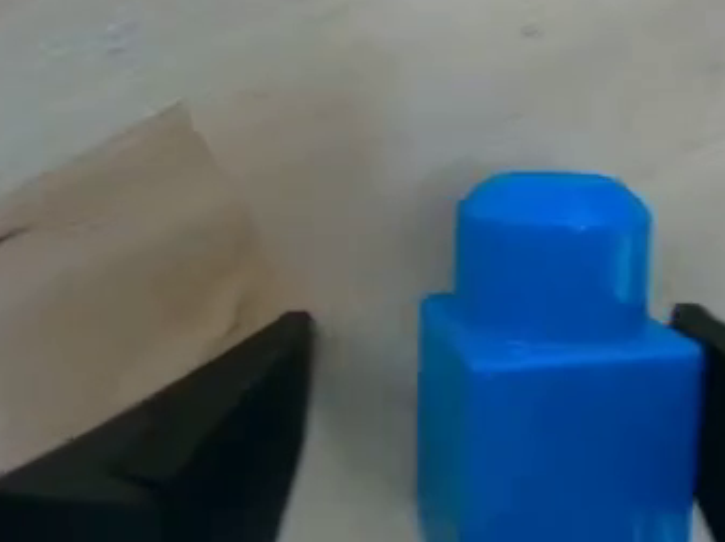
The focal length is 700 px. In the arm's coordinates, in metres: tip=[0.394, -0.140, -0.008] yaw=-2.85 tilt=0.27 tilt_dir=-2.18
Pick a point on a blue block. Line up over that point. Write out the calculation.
Blue block: pixel (558, 403)
Spot straight below the gripper: (487, 336)
Error right in the picture ≈ 0.001 m
Error up in the picture ≈ 0.002 m
Picture right, in the arm's axes = (cos(yaw), sin(yaw)) = (cos(-2.85), sin(-2.85)) = (-0.958, -0.287)
Picture up, in the arm's axes = (-sin(yaw), cos(yaw)) = (0.287, -0.958)
Move = error right · picture right + error up · picture up = 0.001 · (-0.958, -0.287) + 0.002 · (0.287, -0.958) = (0.000, -0.002) m
Goal = tip + move = (0.394, -0.140) + (0.000, -0.002) = (0.394, -0.142) m
Distance to move = √(0.000² + (-0.002)²) = 0.002 m
Lined up already (within 0.02 m)? 0.002 < 0.02, so yes
